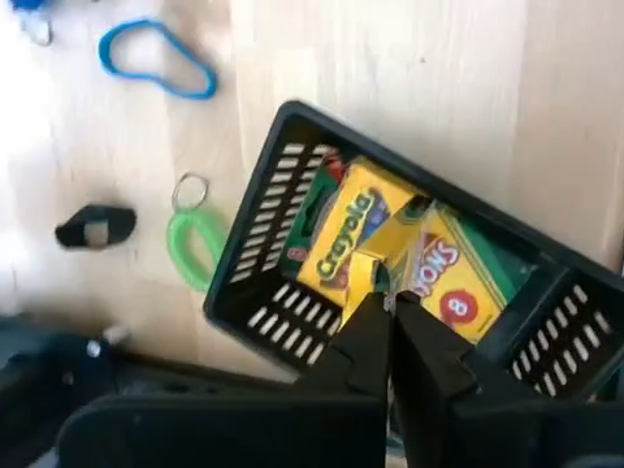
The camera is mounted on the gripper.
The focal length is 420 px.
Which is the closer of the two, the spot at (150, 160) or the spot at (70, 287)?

the spot at (150, 160)

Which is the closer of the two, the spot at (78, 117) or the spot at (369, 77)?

the spot at (369, 77)

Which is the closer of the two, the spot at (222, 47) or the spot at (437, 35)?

the spot at (437, 35)

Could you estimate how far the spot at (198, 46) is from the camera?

227 millimetres

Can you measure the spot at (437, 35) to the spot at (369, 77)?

35 millimetres

